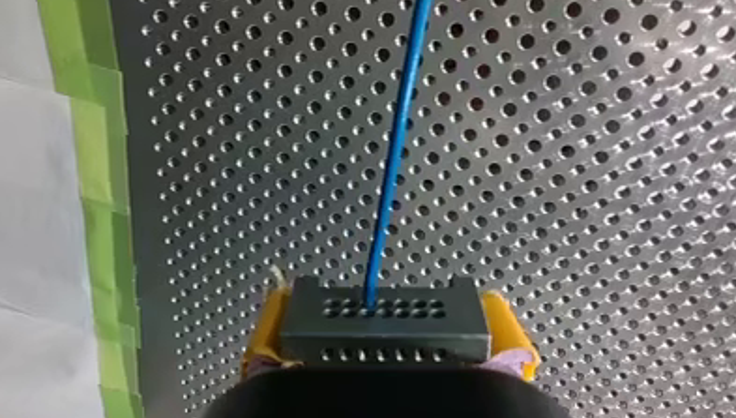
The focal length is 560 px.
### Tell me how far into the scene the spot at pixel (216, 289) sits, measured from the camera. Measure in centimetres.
46.2

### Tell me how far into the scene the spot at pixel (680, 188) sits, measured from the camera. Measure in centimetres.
34.7

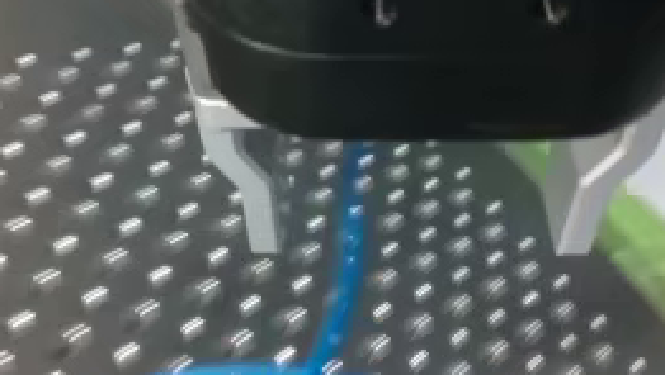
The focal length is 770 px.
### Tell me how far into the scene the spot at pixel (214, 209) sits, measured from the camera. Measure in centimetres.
25.7

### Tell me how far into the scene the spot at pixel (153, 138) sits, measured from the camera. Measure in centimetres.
27.1

